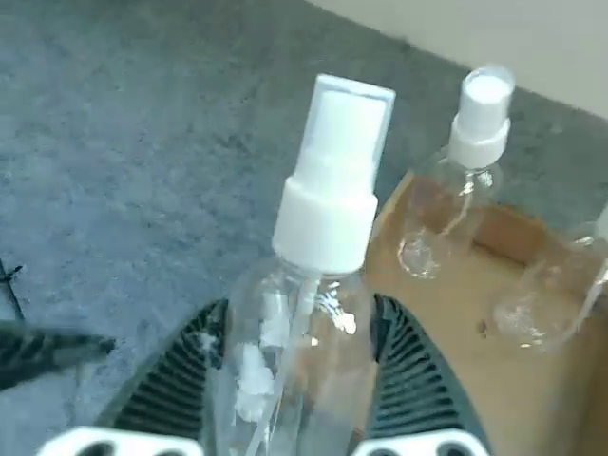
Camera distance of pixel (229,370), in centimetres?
10
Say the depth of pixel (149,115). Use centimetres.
35
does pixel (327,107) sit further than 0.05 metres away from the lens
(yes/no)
yes
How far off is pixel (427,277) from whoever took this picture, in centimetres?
28
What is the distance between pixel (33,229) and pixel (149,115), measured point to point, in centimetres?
12
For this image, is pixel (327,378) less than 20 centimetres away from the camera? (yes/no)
yes
